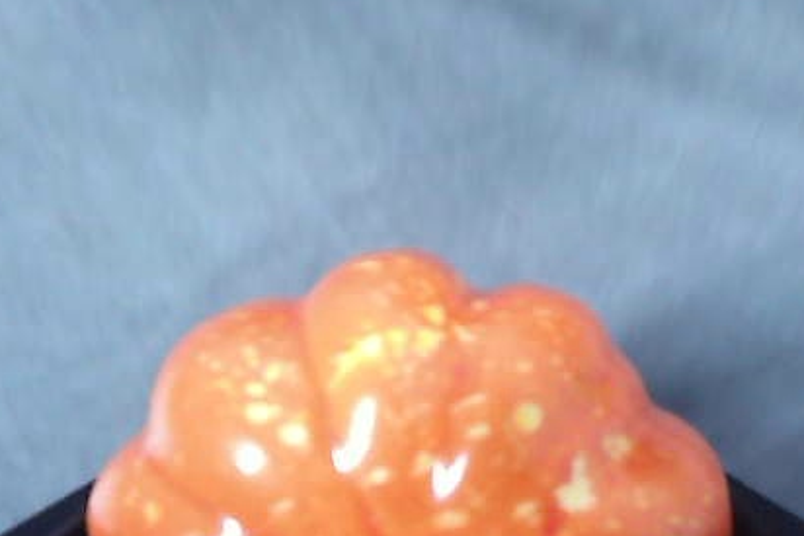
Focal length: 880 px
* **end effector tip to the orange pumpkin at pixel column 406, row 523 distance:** 3.9 cm
